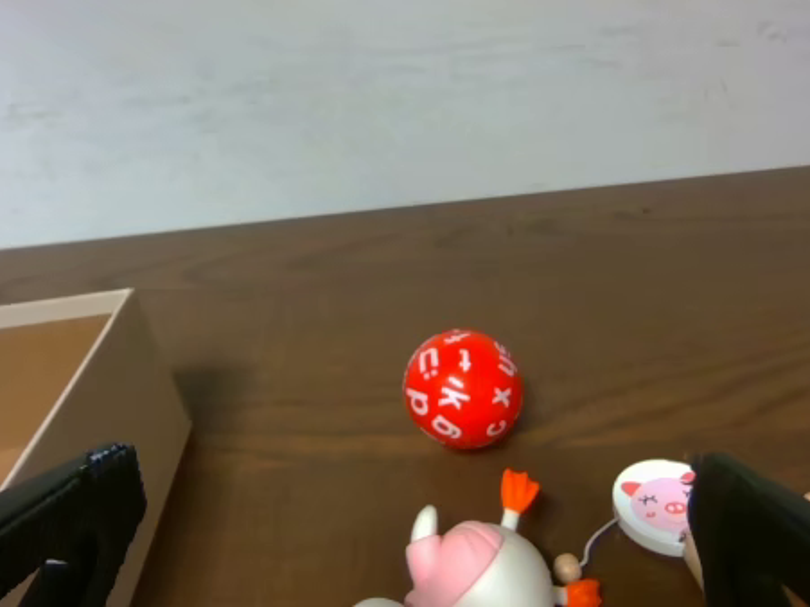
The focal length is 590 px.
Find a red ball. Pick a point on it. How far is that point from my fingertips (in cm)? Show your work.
Where the fingertips would meet: pixel (406, 495), depth ≈ 9.5 cm
Red ball: pixel (462, 381), depth ≈ 28.3 cm
Forward = object depth - fingertip depth = 28.3 - 9.5 = 18.8 cm
Right of the fingertips ≈ 2.7 cm
Down from the fingertips ≈ 1.4 cm
Distance = √(forward² + right² + down²) = √(18.8² + 2.7² + 1.4²) = 19.0 cm
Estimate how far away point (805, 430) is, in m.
0.300
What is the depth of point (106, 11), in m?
0.525
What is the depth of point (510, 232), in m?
0.534
